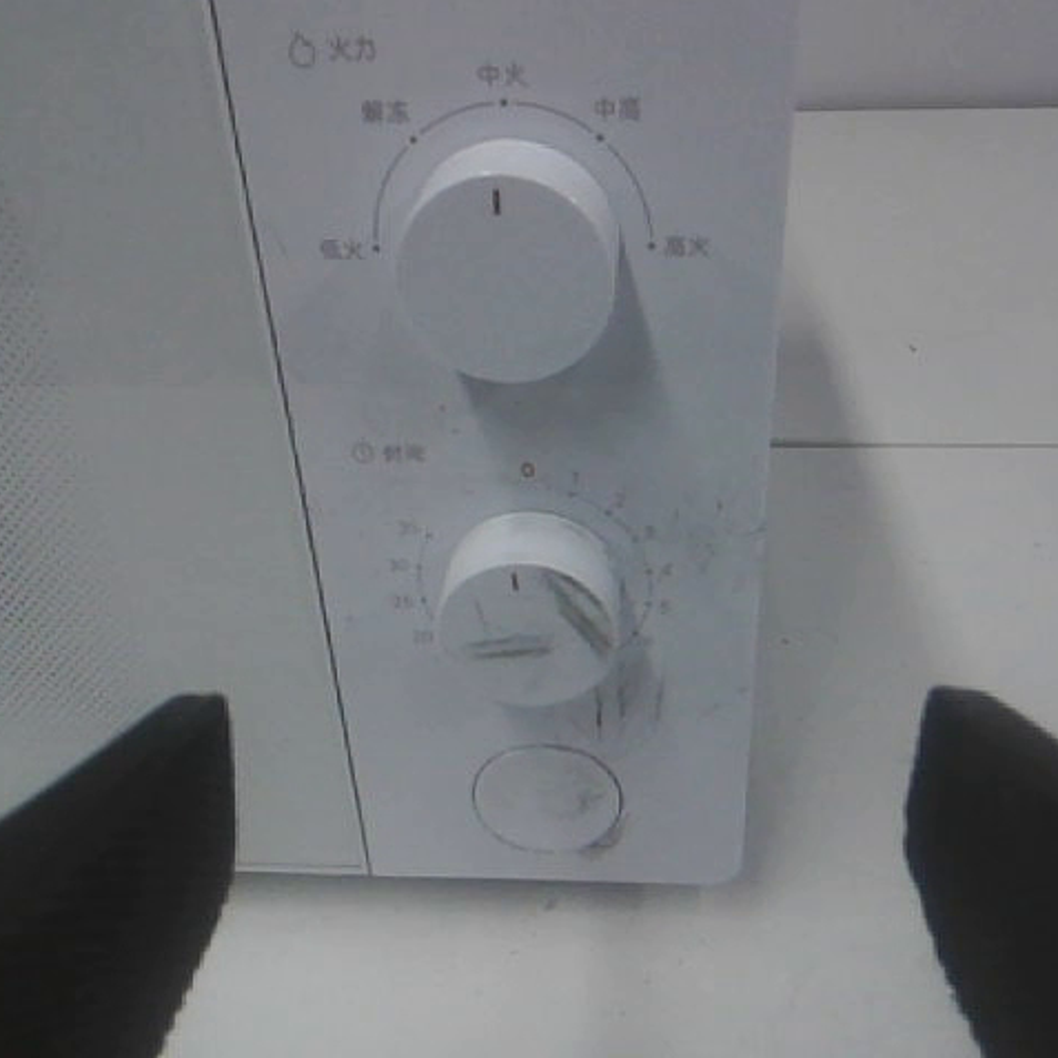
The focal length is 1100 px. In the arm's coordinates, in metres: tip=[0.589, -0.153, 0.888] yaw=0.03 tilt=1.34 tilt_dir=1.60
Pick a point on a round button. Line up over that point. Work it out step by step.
Round button: pixel (544, 799)
Spot straight below the gripper: below the picture
Error right in the picture: about -0.003 m
Error up in the picture: about 0.092 m
Picture right, in the arm's axes = (cos(yaw), sin(yaw)) = (cos(0.03), sin(0.03)) = (1.000, 0.030)
Picture up, in the arm's axes = (-sin(yaw), cos(yaw)) = (-0.030, 1.000)
Move = error right * picture right + error up * picture up = -0.003 * (1.000, 0.030) + 0.092 * (-0.030, 1.000) = (-0.006, 0.092) m
Goal = tip + move = (0.589, -0.153) + (-0.006, 0.092) = (0.583, -0.061) m
Length of the move = sqrt((-0.006)^2 + 0.092^2) = 0.092 m
Lined up before the move (within 0.02 m)? 0.092 >= 0.02, so no
